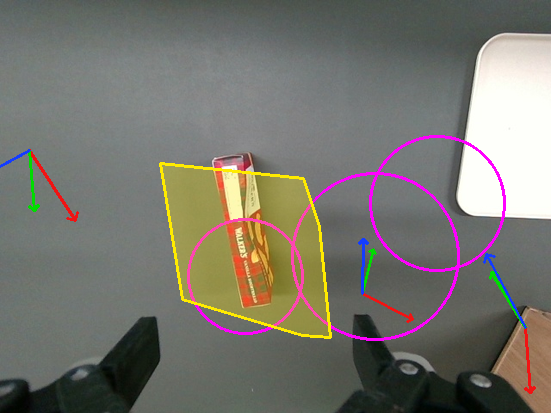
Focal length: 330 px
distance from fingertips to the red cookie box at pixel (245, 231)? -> 11.1 inches
